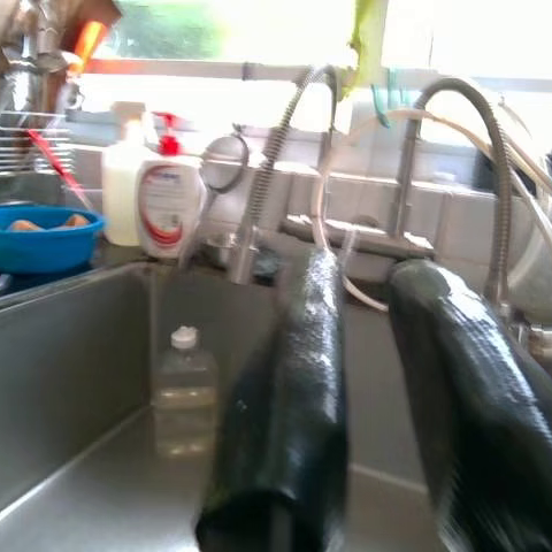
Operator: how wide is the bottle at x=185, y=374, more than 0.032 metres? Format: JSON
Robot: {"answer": true}
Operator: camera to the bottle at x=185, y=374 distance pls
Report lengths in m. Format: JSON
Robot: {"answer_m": 0.559}
